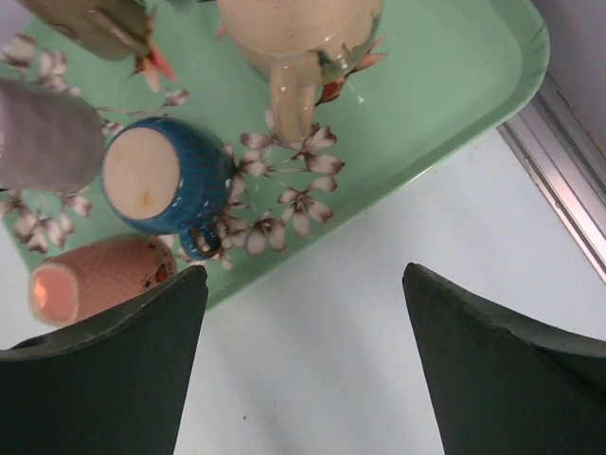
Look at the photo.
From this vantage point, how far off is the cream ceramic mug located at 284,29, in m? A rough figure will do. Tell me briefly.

Looks like 0.20 meters.

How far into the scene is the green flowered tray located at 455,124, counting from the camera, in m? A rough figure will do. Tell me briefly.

Close to 0.25 meters.

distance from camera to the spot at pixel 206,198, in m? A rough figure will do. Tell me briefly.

Roughly 0.26 meters.

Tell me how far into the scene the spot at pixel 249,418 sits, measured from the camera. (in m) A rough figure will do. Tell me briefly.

Roughly 0.31 meters.

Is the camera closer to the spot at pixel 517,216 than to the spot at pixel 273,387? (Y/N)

Y.

